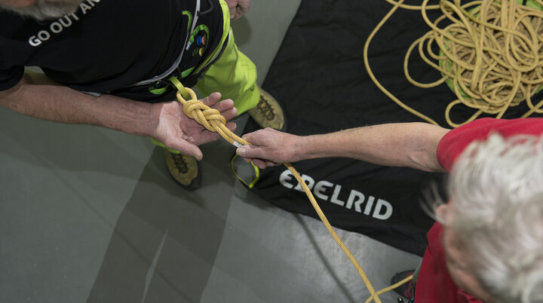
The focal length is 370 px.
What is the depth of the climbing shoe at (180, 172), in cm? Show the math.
Edge pixels: (164, 148), (197, 188)
Physical size parallel to the image plane ≈ 21.4 cm
Apparent size = √((197 − 164)² + (188 − 148)²) = 52 px
Depth = focal length × physical size ÷ apparent size = 370 × 21.4 ÷ 52 = 152.3 cm
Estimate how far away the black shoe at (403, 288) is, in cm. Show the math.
Edge pixels: (408, 269), (408, 301)
Physical size parallel to the image plane ≈ 11.8 cm
Apparent size = 301 − 269 = 32 px
Depth = focal length × physical size ÷ apparent size = 370 × 11.8 ÷ 32 = 136.4 cm
